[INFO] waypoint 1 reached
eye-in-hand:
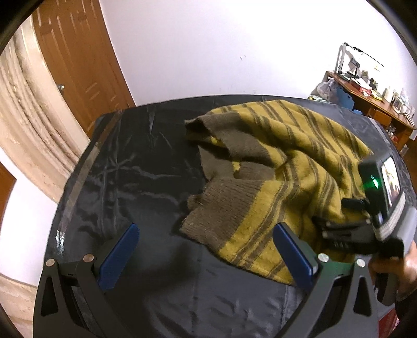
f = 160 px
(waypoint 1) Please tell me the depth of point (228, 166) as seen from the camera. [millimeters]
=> 294
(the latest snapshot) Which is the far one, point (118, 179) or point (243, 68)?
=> point (243, 68)
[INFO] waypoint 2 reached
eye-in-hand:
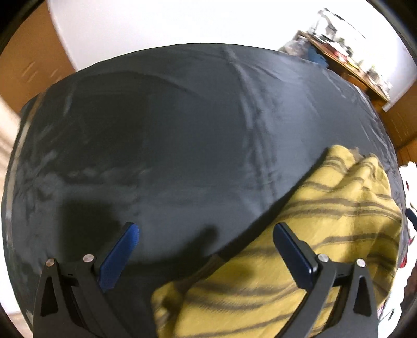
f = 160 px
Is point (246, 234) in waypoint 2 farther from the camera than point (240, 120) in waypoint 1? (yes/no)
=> no
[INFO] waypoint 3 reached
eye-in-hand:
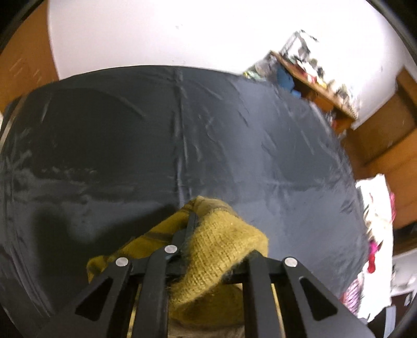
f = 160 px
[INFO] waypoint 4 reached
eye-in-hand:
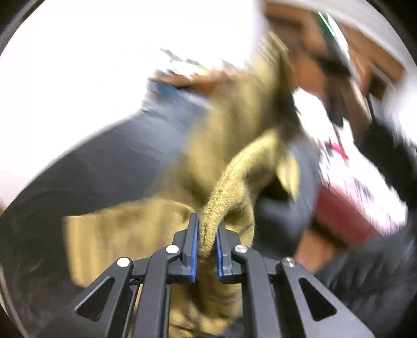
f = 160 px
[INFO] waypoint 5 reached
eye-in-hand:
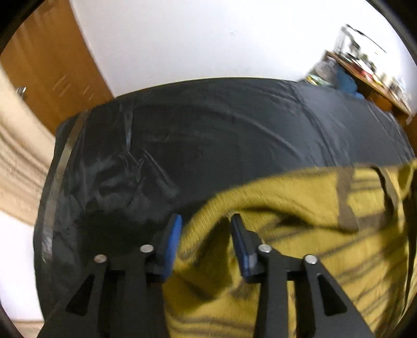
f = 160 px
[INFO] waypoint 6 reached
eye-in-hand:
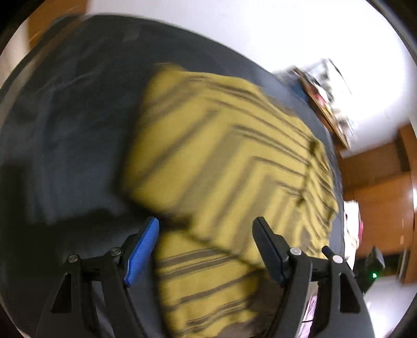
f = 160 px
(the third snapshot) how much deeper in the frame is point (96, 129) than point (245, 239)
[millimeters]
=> 140
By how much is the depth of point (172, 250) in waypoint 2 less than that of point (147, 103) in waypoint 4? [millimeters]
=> 1362
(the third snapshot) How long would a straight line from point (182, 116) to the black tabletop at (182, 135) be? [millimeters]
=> 44
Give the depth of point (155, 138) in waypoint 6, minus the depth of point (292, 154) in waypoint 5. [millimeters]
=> -41
